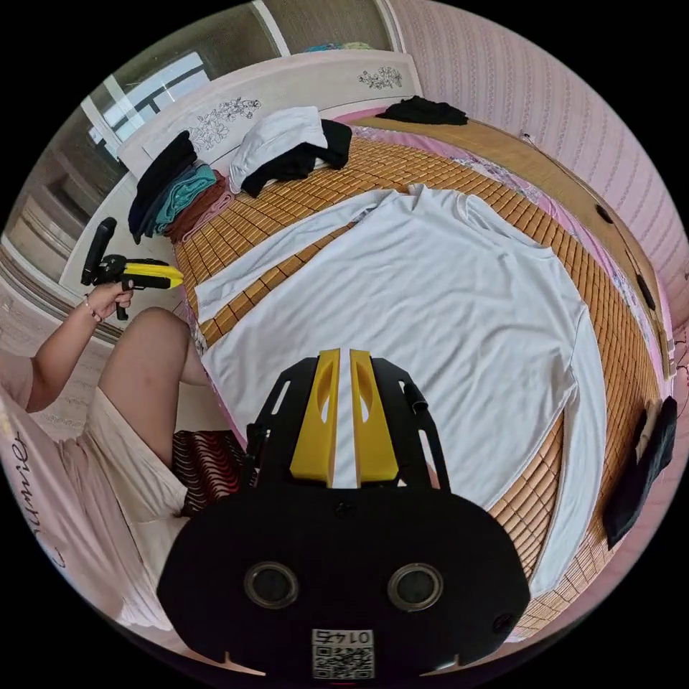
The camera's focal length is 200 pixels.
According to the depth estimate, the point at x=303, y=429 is 2.8 inches from the camera.
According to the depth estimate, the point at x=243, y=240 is 18.5 inches from the camera.
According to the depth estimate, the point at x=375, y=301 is 12.7 inches from the camera.
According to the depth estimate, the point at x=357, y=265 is 13.9 inches from the camera.
